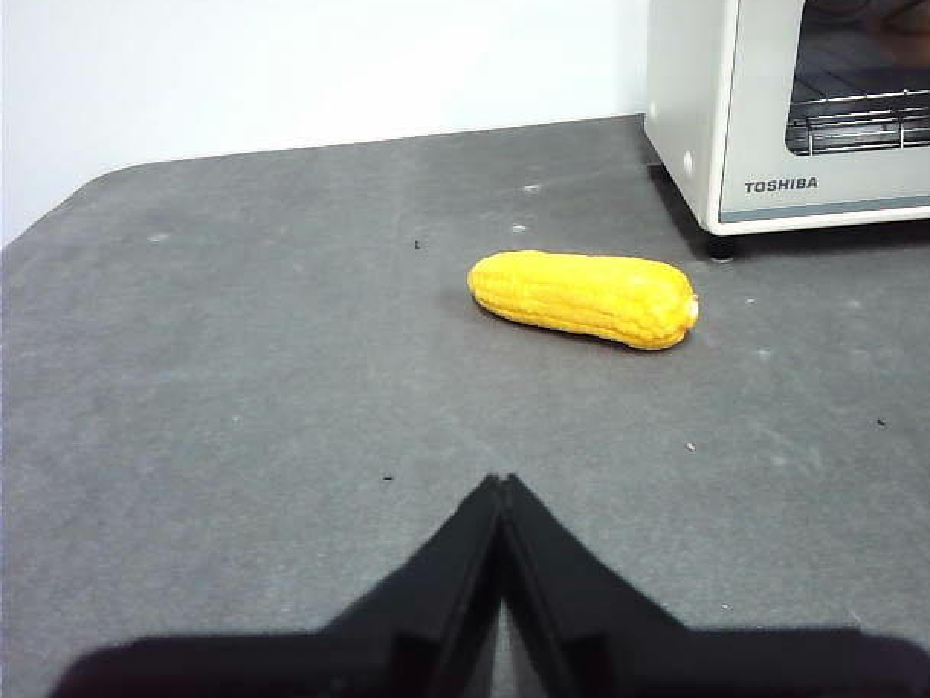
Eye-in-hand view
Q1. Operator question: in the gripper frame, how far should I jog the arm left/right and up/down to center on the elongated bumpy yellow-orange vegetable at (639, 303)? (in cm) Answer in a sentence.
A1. You'd move 6.8 cm to the right and 2.3 cm down.

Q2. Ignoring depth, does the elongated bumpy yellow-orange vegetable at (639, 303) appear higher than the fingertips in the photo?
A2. Yes.

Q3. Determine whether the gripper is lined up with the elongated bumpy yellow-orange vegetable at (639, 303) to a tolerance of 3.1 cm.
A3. no

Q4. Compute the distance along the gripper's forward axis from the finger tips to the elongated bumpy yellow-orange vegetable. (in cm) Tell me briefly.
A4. Still 22.6 cm.

